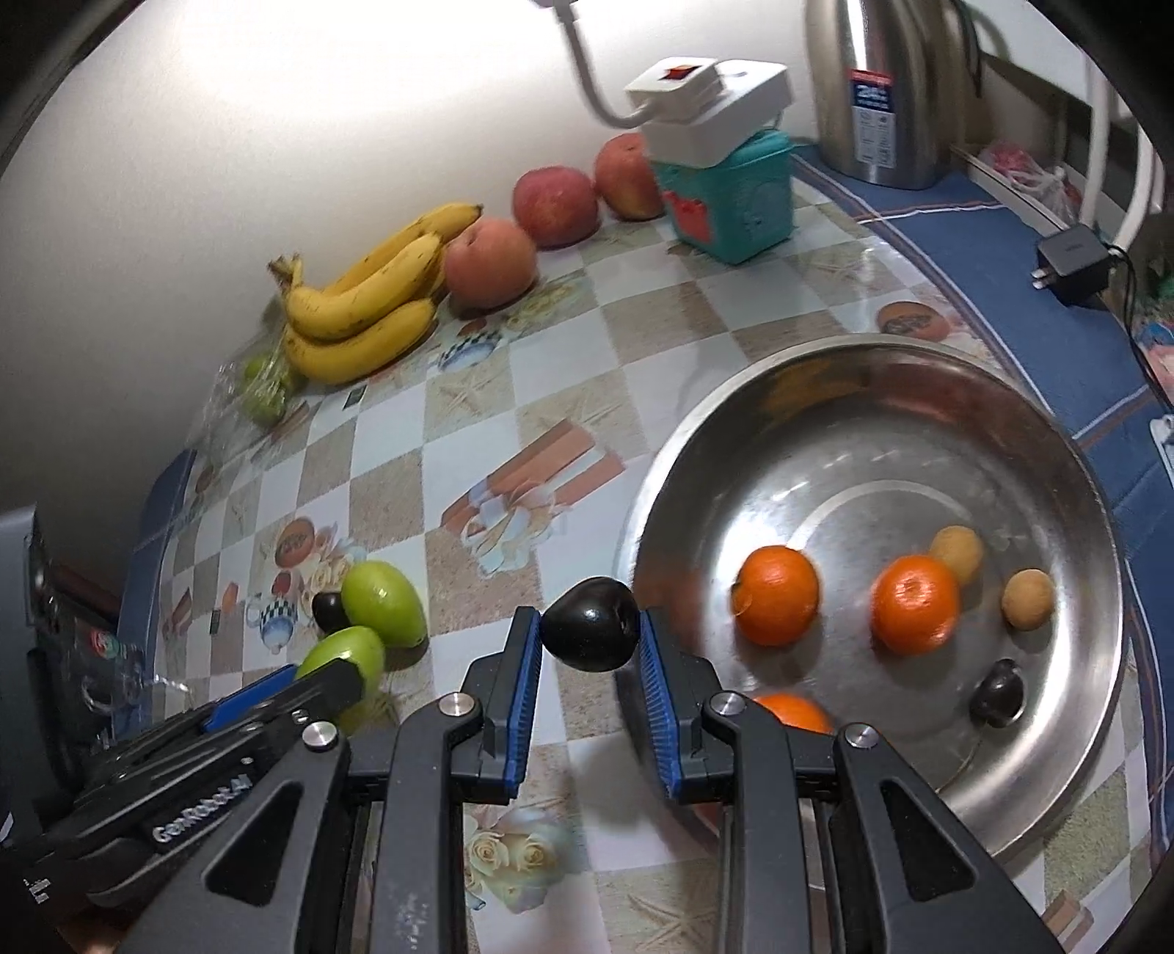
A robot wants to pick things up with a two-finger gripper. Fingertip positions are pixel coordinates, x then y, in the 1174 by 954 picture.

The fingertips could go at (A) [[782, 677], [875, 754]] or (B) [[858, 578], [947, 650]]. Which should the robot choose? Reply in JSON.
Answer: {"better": "B", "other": "misses"}

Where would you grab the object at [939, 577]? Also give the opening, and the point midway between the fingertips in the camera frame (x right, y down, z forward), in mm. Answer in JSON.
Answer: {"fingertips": [[871, 550], [933, 677]], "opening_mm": 60, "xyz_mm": [128, 43, 143]}

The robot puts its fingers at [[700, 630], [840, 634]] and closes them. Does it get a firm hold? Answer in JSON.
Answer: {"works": true}

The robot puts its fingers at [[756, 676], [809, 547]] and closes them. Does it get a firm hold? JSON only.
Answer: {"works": true}

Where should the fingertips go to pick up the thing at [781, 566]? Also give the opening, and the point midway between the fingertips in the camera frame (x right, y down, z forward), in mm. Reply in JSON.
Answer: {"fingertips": [[709, 584], [837, 624]], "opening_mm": 56, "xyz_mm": [75, 39, 164]}

